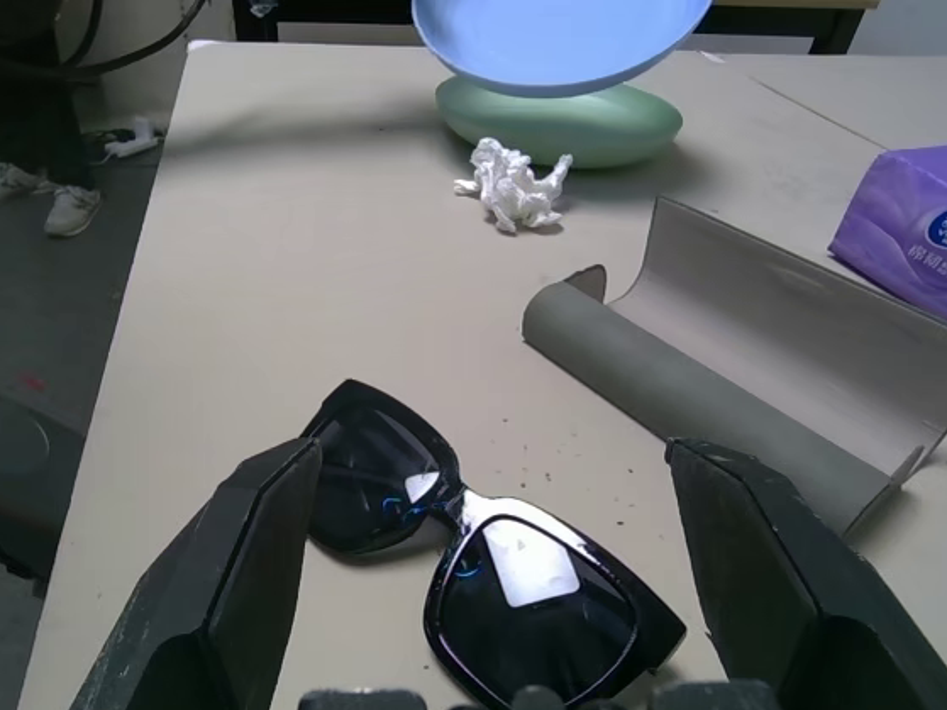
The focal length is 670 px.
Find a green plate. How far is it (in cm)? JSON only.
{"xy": [620, 126], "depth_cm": 44.3}
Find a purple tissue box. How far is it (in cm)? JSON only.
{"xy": [905, 232], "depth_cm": 34.4}
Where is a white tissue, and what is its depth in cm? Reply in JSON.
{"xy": [507, 187], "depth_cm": 38.0}
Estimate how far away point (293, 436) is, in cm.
24.1
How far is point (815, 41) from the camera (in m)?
1.279
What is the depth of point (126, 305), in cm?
29.4
